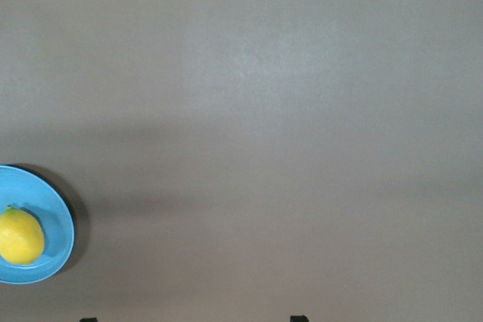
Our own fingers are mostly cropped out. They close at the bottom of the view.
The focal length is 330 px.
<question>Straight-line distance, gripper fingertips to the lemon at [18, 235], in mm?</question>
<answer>413 mm</answer>
